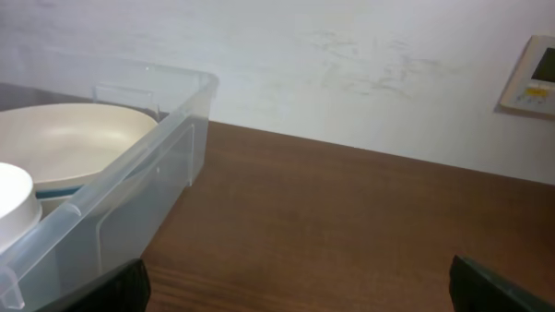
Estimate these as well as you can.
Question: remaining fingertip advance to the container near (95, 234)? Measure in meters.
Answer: Roughly 0.09 m.

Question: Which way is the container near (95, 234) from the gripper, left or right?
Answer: The container near (95, 234)? left.

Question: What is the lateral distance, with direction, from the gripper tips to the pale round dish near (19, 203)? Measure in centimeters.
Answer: 15 cm left or so.

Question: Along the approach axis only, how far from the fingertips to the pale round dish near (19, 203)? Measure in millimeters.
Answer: 64 mm from the fingertips.

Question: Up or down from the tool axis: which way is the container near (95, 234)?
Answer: Move the gripper down.

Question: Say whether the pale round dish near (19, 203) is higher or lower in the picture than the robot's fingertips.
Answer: The pale round dish near (19, 203) is higher in the picture.

